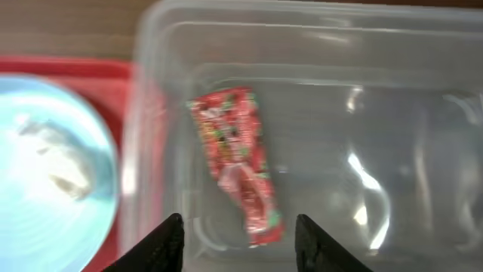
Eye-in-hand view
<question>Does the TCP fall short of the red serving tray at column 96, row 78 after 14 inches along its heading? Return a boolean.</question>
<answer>False</answer>
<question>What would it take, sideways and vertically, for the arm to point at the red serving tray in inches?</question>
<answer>left 5.2, up 1.0</answer>
